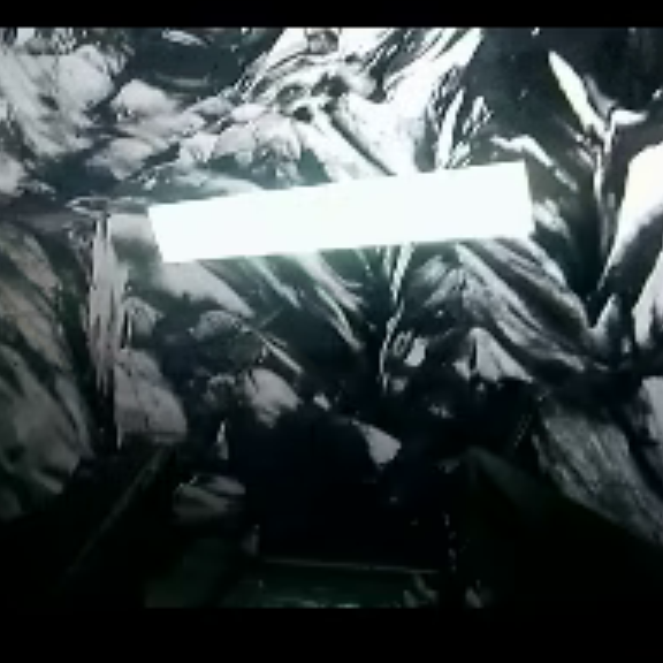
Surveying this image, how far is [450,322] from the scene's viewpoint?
0.312 m

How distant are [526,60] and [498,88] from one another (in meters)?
0.012

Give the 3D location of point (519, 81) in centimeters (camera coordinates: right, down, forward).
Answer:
(6.5, -8.7, 28.1)

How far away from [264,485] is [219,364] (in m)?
0.059

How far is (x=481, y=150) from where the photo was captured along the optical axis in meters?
0.292

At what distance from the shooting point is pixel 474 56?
0.284 m

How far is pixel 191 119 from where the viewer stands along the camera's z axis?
322 millimetres

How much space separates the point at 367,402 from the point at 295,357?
36 millimetres

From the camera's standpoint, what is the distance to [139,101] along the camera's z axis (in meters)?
0.323

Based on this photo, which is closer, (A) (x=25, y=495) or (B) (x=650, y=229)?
(B) (x=650, y=229)

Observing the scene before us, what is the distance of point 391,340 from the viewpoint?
1.048ft

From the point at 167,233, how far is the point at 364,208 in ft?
0.278

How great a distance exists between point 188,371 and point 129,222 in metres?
0.069

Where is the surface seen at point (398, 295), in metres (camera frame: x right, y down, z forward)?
(0.026, -0.014, 0.314)

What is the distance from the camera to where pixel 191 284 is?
0.335 meters

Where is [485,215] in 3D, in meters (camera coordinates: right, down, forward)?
(0.057, -0.043, 0.298)

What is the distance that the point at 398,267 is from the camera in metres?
0.312

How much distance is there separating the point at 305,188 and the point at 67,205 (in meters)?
0.106

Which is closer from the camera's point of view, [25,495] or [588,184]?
[588,184]

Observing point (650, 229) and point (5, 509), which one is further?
point (5, 509)

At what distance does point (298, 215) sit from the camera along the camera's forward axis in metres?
0.318
